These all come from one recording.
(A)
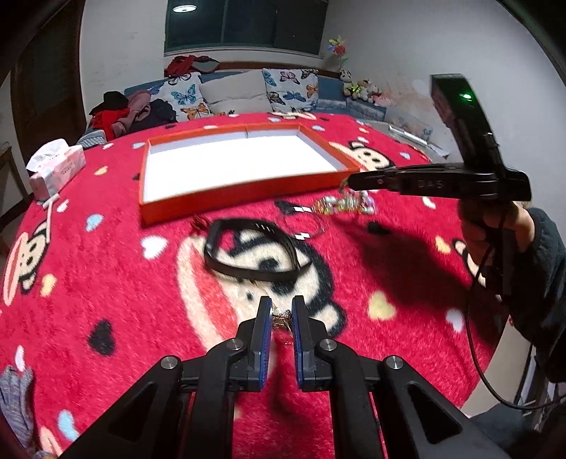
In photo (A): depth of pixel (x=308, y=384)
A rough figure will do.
Approximately 6 centimetres.
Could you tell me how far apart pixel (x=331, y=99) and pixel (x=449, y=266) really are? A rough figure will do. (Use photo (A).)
Approximately 241 centimetres.
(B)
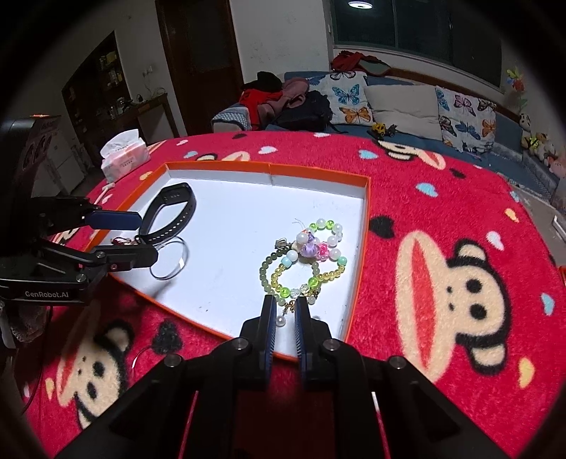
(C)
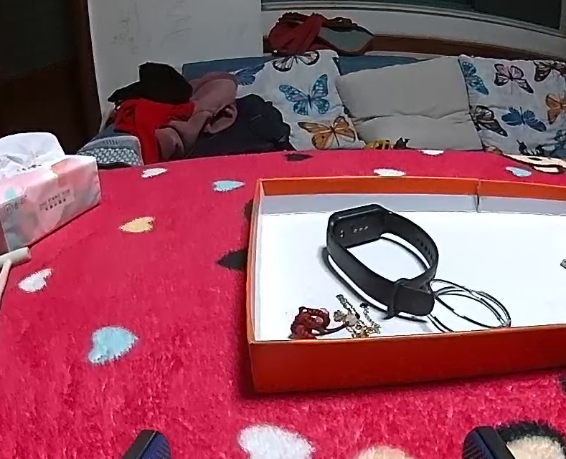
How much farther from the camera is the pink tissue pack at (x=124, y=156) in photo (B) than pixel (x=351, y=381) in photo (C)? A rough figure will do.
17 centimetres.
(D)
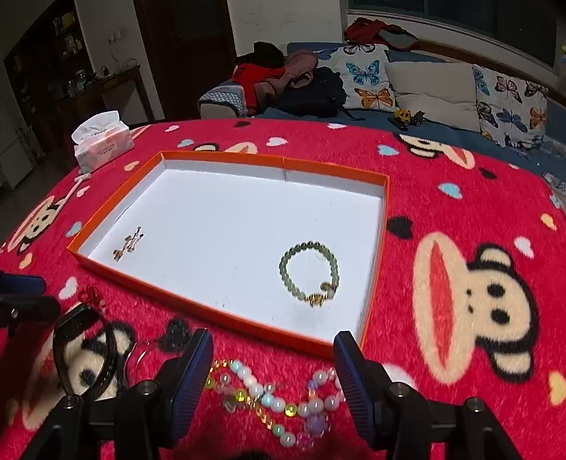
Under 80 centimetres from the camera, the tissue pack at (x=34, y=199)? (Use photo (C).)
Yep.
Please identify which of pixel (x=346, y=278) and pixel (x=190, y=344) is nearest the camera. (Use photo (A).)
Pixel (x=190, y=344).
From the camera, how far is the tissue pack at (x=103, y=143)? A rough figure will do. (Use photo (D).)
Approximately 42 centimetres.
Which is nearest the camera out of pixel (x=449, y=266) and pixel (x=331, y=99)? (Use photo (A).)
Pixel (x=449, y=266).
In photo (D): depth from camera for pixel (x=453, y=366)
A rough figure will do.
Approximately 15 centimetres.
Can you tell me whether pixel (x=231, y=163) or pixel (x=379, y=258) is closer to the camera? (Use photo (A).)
Pixel (x=379, y=258).
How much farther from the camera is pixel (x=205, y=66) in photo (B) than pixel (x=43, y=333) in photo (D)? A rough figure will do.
142 centimetres.
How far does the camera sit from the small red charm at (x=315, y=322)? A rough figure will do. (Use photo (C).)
Approximately 22 centimetres.
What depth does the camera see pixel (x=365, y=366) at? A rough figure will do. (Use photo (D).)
Approximately 9 centimetres.
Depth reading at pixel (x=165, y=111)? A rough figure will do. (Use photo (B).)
Approximately 193 centimetres.
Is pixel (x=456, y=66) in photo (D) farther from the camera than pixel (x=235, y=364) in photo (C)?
Yep.
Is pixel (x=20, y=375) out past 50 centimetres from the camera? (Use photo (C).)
Nope.
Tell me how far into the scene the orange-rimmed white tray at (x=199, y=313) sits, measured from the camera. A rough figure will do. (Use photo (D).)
Approximately 19 centimetres.
